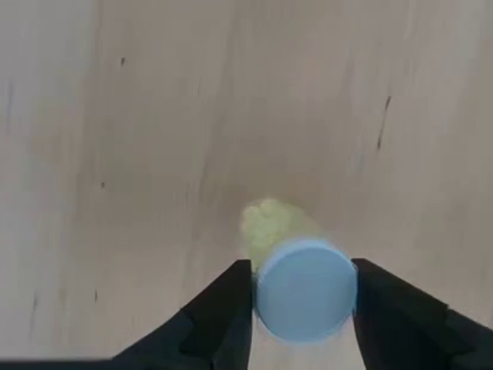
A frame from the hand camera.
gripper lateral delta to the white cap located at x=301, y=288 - Left: 2 mm
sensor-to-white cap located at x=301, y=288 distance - 92 mm
